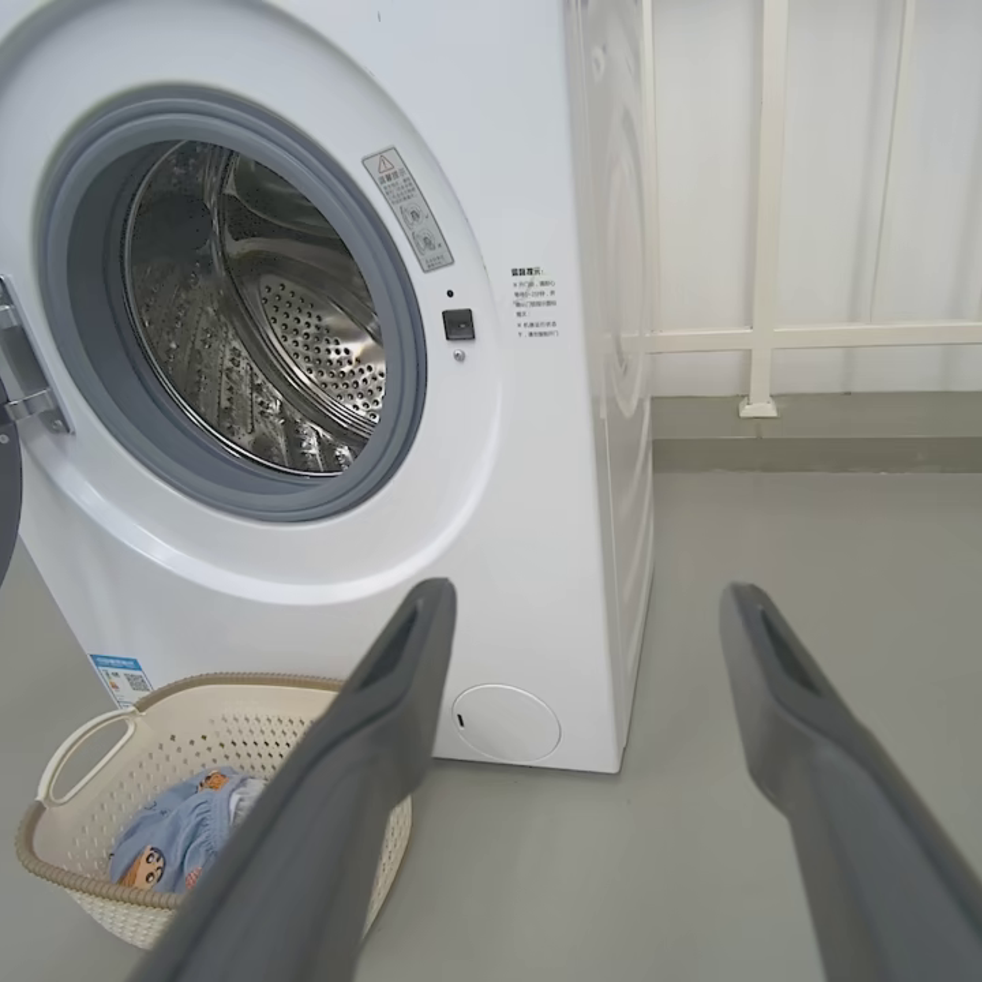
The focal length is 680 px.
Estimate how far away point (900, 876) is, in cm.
6.0
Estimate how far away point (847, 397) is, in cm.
138.4
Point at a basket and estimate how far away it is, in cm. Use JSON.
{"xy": [213, 720], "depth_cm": 68.5}
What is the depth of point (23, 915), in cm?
59.9
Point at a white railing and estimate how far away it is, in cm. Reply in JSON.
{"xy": [769, 336], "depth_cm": 127.1}
